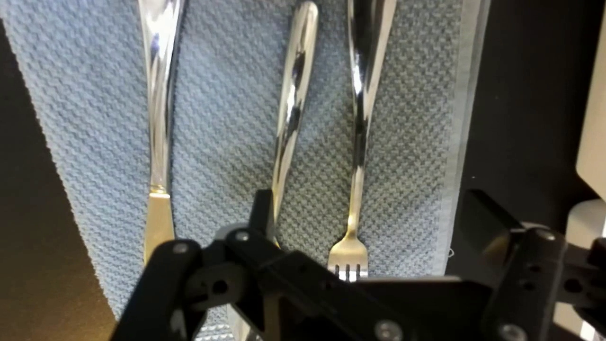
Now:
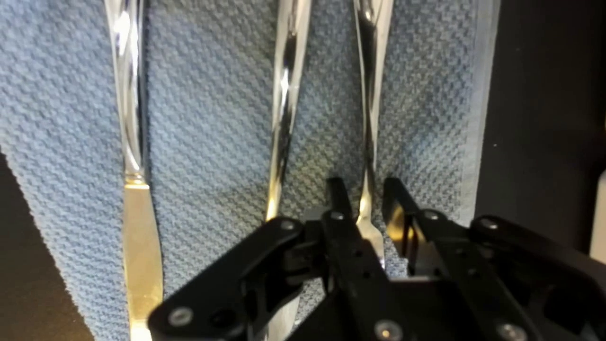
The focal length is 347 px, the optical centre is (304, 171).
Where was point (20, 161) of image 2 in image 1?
[67, 169]
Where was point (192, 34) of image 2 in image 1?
[213, 76]
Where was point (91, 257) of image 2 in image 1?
[118, 250]
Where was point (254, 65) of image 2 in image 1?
[263, 102]
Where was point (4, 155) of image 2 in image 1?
[54, 163]
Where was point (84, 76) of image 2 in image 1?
[123, 105]
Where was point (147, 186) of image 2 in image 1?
[167, 196]
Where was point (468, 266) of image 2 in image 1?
on the gripper
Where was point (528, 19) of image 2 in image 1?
[504, 74]
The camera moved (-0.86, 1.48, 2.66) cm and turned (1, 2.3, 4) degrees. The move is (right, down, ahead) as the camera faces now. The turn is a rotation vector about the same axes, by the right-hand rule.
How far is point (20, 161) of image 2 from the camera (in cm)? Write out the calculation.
In image 1: (67, 169)
Lens distortion: small
Without the rotation = (67, 169) rotated by (-1, -2.3, -4) degrees = (47, 193)
Shift in y = 193 - 161 = 32 px
Pixels from centre = 193 - 171 = 22 px
Depth = (focal length * move down - pixels from centre * move ahead) / shift = (347 * 1.48 - 22 * 2.66) / 32 = (513.56 - 58.52) / 32 = 455.04 / 32 = 14.2 cm
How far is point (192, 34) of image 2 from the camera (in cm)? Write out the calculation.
In image 1: (213, 76)
Lens distortion: small
Without the rotation = (213, 76) rotated by (-1, -2.3, -4) degrees = (192, 88)
Shift in y = 88 - 34 = 54 px
Pixels from centre = 88 - 171 = -83 px
Depth = (focal length * move down - pixels from centre * move ahead) / shift = (347 * 1.48 - (-83) * 2.66) / 54 = (513.56 - (-220.78)) / 54 = 734.34 / 54 = 13.6 cm
